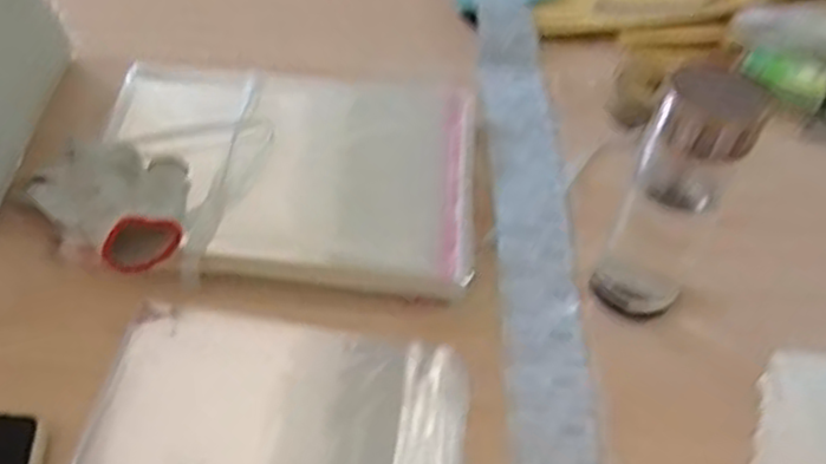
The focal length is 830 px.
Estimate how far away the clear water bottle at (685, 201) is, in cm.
57.4
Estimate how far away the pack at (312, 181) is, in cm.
71.2
